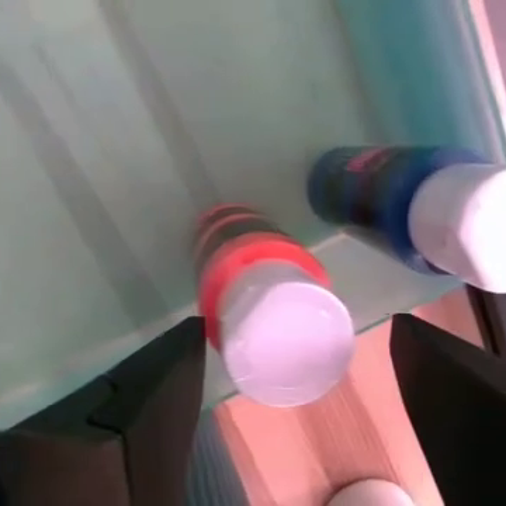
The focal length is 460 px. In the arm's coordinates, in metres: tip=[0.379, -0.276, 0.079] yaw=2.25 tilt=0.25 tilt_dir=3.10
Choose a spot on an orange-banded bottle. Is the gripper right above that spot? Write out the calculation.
Orange-banded bottle: pixel (269, 302)
Going straight down, the gripper lands at: (306, 332)
Offset right in the image ≈ -0.012 m
Offset up in the image ≈ 0.012 m
Image right, in the arm's axes = (cos(yaw), sin(yaw)) = (cos(2.25), sin(2.25)) = (-0.628, 0.778)
Image up, in the arm's axes = (-sin(yaw), cos(yaw)) = (-0.778, -0.628)
Move = offset right × image right + offset up × image up = -0.012 × (-0.628, 0.778) + 0.012 × (-0.778, -0.628) = (-0.002, -0.017) m
Target = tip + move = (0.379, -0.276) + (-0.002, -0.017) = (0.377, -0.293) m
Length of the move = √((-0.002)² + (-0.017)²) = 0.017 m
Lined up (within 0.02 m)? 0.017 < 0.02, so yes
